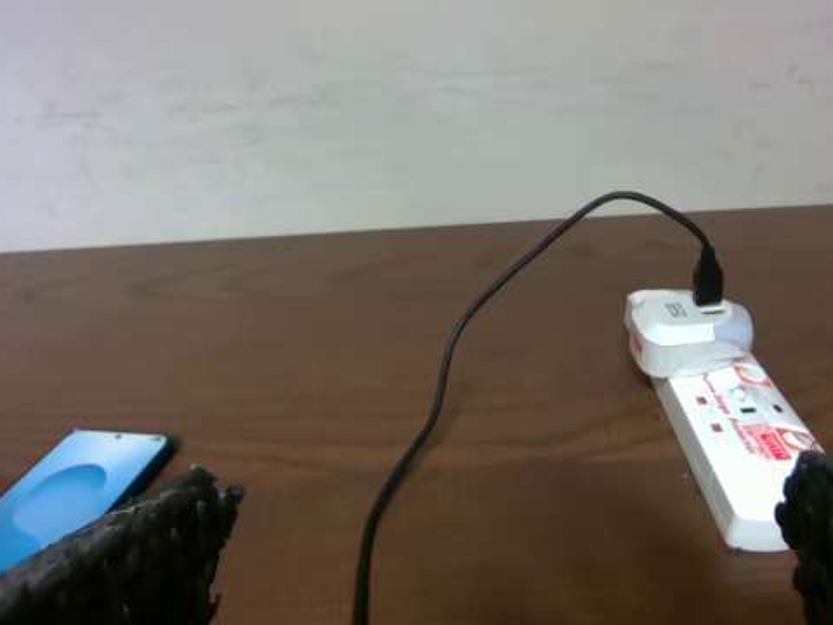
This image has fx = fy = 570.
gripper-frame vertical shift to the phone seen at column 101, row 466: Down by 15 cm.
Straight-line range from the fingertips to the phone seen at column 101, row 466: 33 cm.
